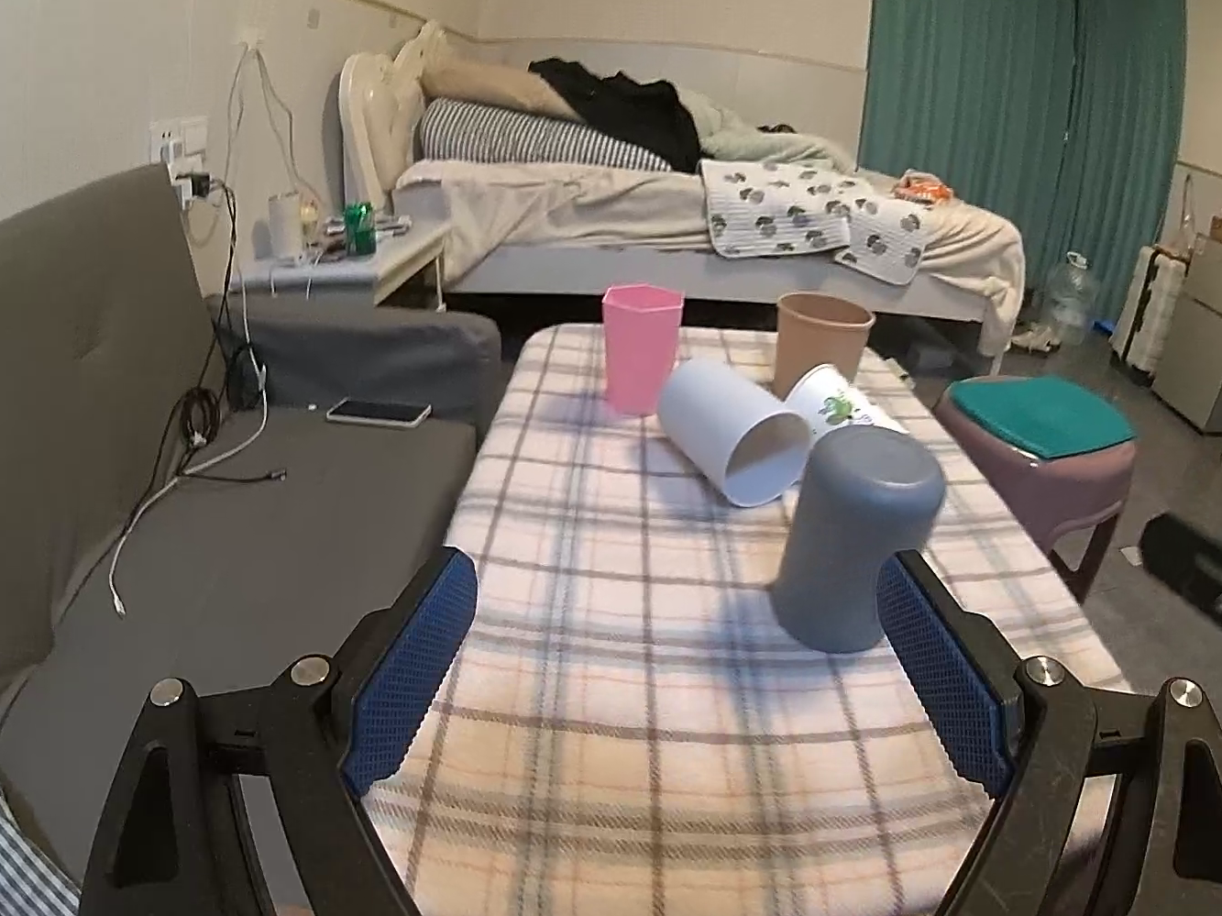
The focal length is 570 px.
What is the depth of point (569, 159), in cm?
150.0
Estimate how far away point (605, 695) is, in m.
0.23
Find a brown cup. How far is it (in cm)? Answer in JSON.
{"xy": [820, 326], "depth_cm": 44.8}
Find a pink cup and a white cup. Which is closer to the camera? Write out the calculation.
Pink cup: pixel (642, 318), depth ≈ 42.0 cm
White cup: pixel (739, 434), depth ≈ 33.4 cm
Comparison: 33.4 < 42.0
Closer: white cup
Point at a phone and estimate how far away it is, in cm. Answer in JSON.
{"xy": [352, 409], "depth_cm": 77.3}
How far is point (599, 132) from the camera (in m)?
1.53
